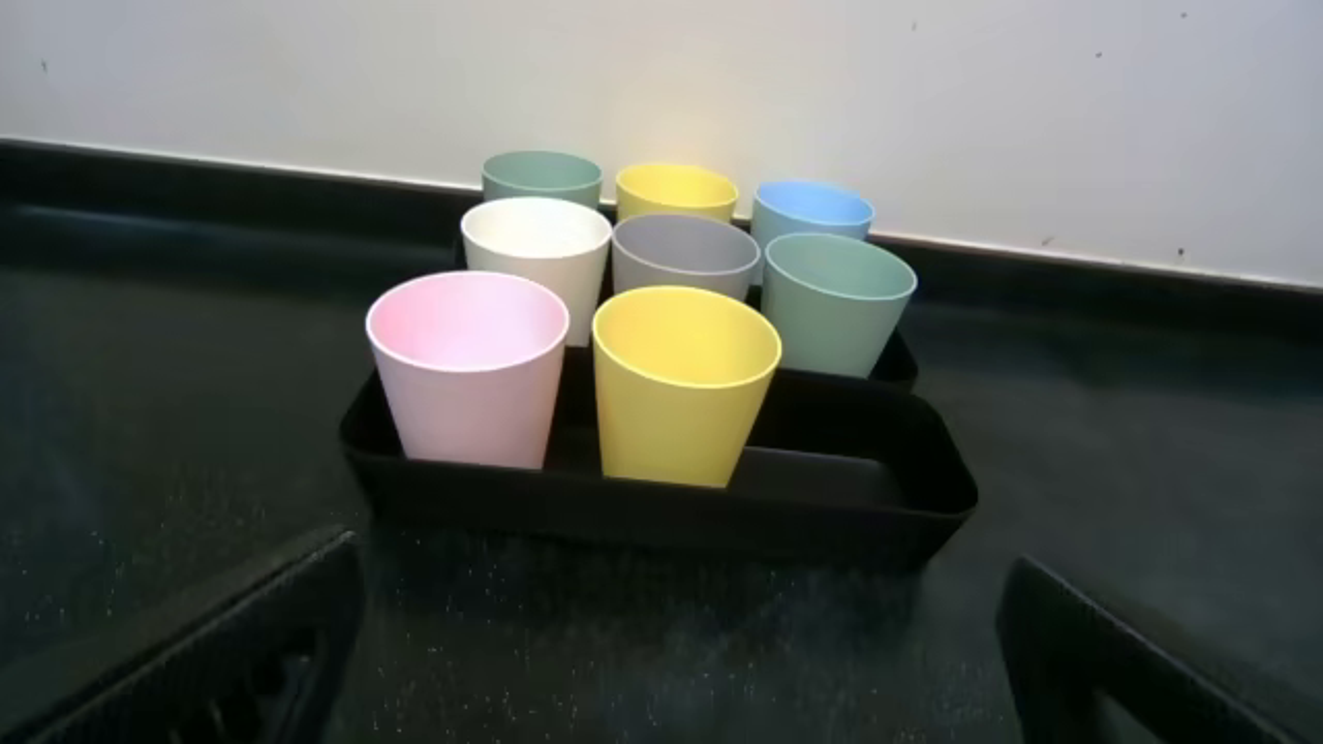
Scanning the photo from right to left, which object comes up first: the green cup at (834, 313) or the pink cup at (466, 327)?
the green cup
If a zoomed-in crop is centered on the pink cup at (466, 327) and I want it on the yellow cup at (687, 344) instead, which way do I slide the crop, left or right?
right
